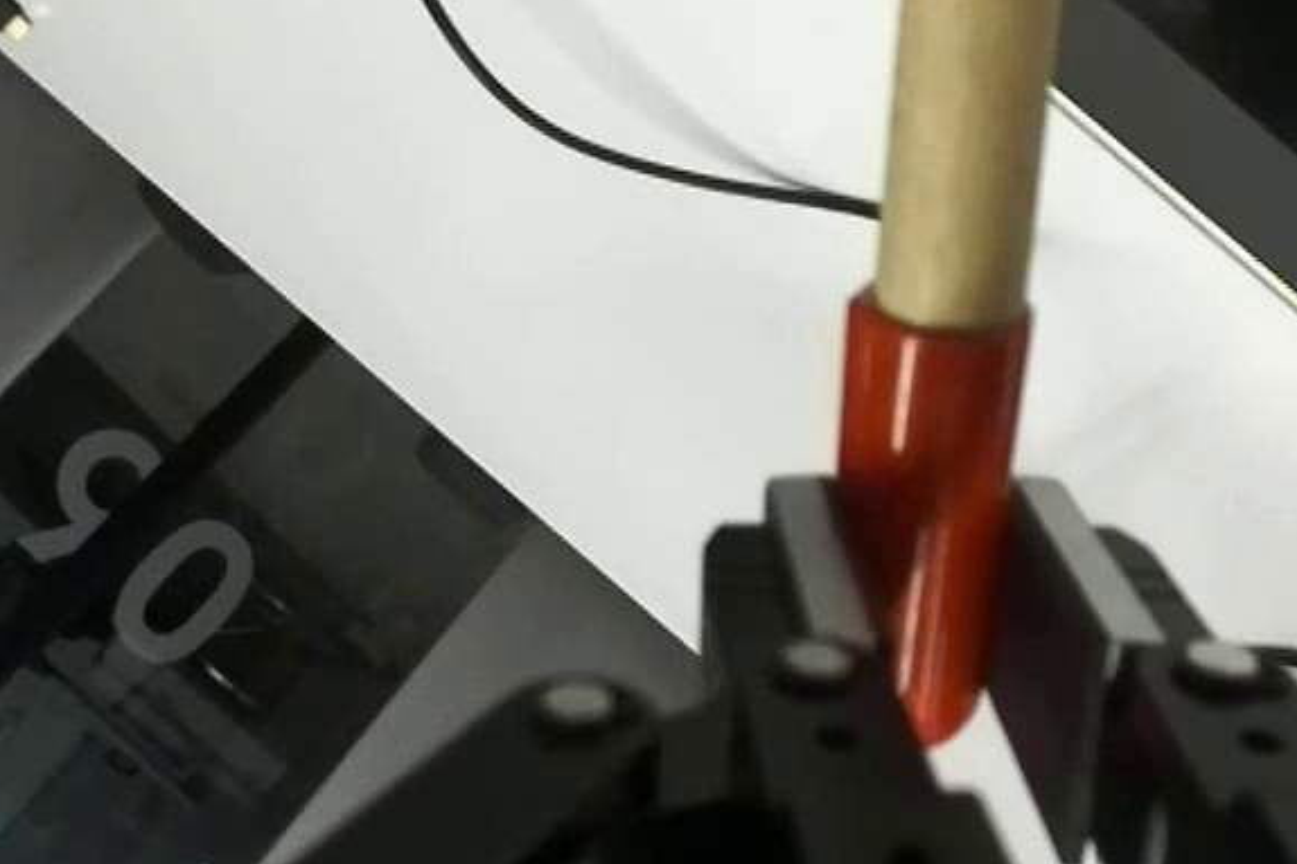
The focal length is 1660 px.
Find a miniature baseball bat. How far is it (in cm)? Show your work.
Pixel: (964, 129)
Edges: (887, 151), (1040, 169)
Apparent size = sqrt((1040 - 887)^2 + (169 - 151)^2) = 154 px
Physical size ≈ 1.4 cm
Depth = focal length * physical size / apparent size = 1660 * 1.4 / 154 = 15.1 cm
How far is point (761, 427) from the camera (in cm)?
81.3
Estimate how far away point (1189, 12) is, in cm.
142.0
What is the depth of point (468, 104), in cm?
76.3
